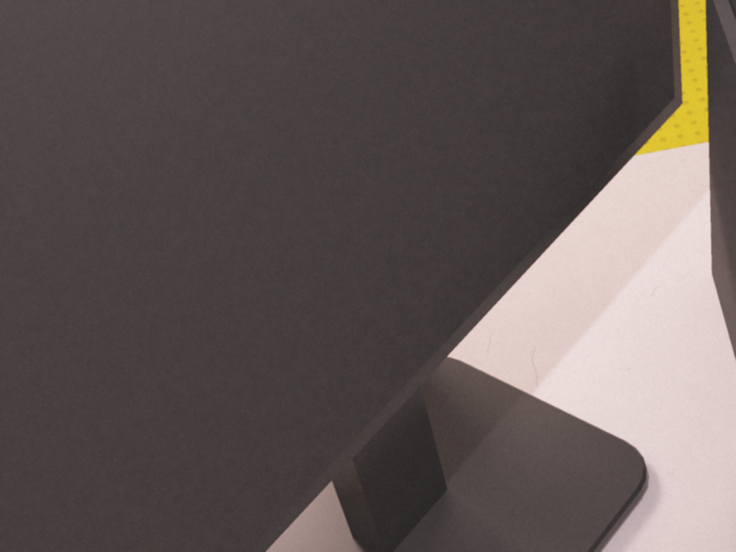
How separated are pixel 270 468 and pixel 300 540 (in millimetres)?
164

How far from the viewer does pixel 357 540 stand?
72.3 cm

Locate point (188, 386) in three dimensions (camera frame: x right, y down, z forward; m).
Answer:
(-0.072, 0.044, 0.518)

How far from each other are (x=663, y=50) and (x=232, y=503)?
13.97 inches

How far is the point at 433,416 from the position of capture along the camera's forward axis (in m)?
0.78

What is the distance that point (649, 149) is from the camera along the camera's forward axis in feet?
6.33

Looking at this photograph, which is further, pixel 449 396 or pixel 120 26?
pixel 449 396

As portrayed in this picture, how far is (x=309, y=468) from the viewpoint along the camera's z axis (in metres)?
0.60

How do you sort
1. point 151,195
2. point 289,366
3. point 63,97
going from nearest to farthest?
point 63,97 → point 151,195 → point 289,366

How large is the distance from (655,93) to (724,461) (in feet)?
0.69

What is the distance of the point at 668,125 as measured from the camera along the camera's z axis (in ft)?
6.42

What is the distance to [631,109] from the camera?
0.72 meters

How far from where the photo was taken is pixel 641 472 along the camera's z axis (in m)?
0.72

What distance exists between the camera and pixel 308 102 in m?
0.51

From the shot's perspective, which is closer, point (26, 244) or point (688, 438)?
point (26, 244)

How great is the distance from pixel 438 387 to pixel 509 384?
0.04 meters

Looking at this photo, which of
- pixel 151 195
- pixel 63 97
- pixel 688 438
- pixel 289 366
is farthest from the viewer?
pixel 688 438

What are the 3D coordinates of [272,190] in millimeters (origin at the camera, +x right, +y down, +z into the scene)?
(-38, -34, 515)

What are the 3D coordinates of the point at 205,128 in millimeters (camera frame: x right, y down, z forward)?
(-60, -54, 474)

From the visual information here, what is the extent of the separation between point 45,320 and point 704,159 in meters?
0.58

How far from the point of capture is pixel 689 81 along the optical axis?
202.2 cm

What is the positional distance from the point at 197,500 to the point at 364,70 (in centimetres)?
19.3
